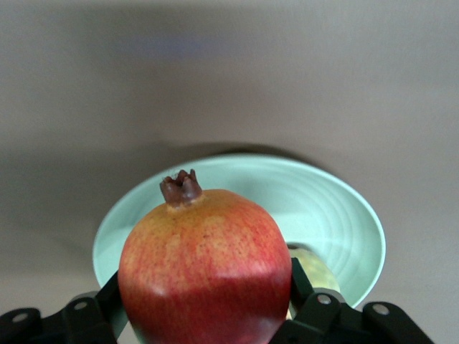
Q: Set the gripper width for the dark crown: how wide is it? Tell me briefly.
A: In reality, the dark crown is 1.6 cm wide.
Q: Say which is nearer to the lens: the dark crown or the pale yellow-green peach. Answer in a sentence.
A: Between the pale yellow-green peach and the dark crown, the nearer to the camera turns out to be the dark crown.
Q: What depth would a depth sensor at the camera report for the fruit? Answer in a sentence.
A: In camera coordinates, the fruit has a depth of 10.2 cm.
Q: How far off is the green plate from whoever took this picture? Answer in a sentence.
A: The distance between the camera and the green plate comes out to 20.6 cm.
